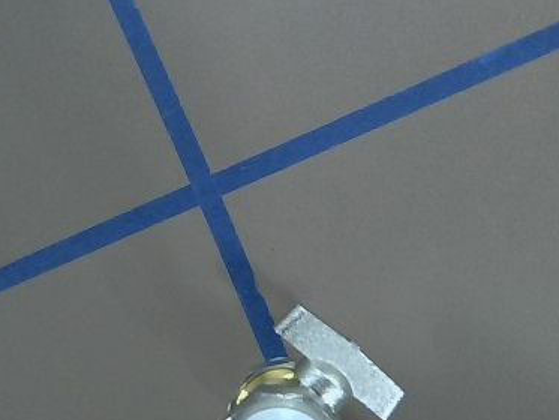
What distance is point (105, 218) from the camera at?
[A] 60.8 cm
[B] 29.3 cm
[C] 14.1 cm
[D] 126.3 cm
[B] 29.3 cm
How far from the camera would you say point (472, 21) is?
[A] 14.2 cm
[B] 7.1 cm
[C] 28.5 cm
[C] 28.5 cm
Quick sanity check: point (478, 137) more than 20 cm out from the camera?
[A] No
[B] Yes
[B] Yes
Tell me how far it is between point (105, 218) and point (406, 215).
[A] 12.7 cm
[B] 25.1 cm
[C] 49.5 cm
[A] 12.7 cm
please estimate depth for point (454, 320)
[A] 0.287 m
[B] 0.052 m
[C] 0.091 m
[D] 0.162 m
[A] 0.287 m
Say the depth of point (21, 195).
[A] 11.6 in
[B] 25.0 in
[A] 11.6 in
